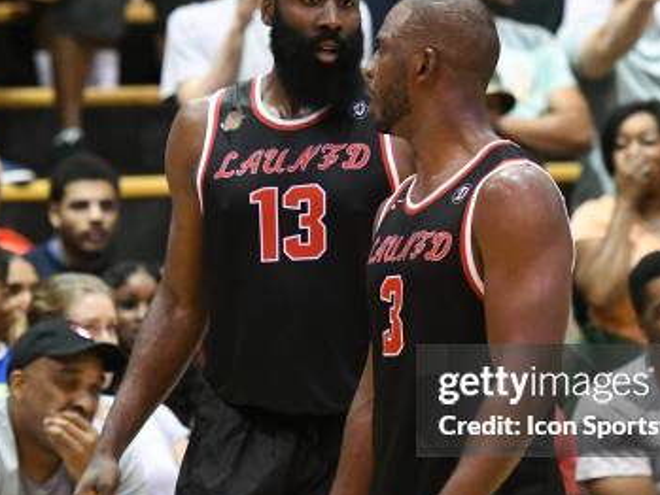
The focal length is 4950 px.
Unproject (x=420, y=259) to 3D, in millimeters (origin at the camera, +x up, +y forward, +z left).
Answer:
(-25, 10063, -184)

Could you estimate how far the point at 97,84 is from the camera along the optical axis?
21953 millimetres

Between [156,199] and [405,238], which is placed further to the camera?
[156,199]

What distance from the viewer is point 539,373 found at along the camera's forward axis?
31.6 ft

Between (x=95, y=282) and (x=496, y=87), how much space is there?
2.40 meters

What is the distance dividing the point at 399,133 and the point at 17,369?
4469 mm

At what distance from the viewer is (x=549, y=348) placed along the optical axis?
31.7ft

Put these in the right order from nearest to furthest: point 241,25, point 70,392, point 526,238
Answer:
point 526,238
point 70,392
point 241,25

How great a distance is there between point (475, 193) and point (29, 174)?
9.89 m

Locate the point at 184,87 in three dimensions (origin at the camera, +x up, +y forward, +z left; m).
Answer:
(0.60, 18.70, 0.55)

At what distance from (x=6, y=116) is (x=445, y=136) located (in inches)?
429

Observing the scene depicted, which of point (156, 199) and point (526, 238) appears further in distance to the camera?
point (156, 199)

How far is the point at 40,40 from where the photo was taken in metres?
21.4

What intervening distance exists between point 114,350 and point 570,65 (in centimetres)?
522

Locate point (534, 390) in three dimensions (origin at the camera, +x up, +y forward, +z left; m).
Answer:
(-0.28, 9.59, -0.40)

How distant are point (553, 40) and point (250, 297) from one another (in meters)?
7.93

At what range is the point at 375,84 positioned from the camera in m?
10.3

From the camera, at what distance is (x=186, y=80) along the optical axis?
747 inches

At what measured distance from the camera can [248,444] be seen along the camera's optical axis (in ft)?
38.0

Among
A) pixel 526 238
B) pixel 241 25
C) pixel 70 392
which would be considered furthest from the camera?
pixel 241 25

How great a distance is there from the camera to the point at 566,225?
9783 millimetres

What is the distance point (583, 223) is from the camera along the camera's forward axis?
18.0 meters

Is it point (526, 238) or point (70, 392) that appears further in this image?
point (70, 392)
